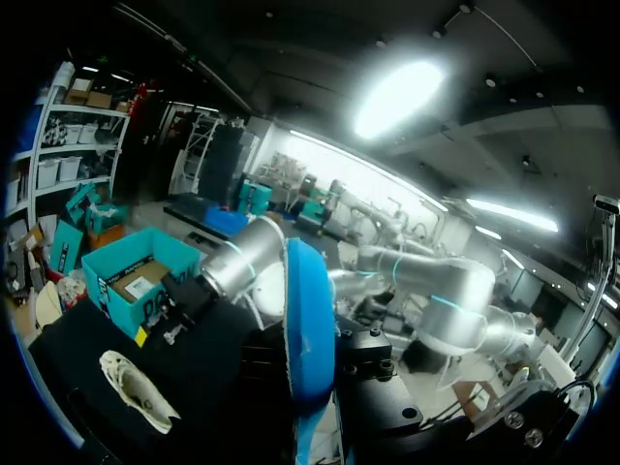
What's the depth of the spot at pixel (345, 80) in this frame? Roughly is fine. 9ft
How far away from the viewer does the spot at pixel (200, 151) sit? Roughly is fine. 13ft
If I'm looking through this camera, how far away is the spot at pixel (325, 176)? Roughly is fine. 18ft
